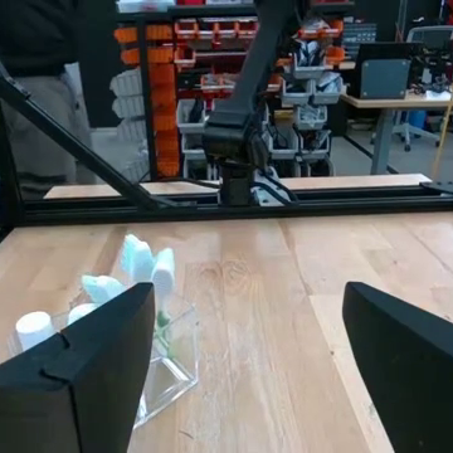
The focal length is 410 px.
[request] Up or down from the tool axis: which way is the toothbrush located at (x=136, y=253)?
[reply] down
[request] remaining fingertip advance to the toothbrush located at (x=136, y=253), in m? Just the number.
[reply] 0.106
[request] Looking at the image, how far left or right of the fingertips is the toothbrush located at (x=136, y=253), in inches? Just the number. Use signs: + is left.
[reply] +2.0
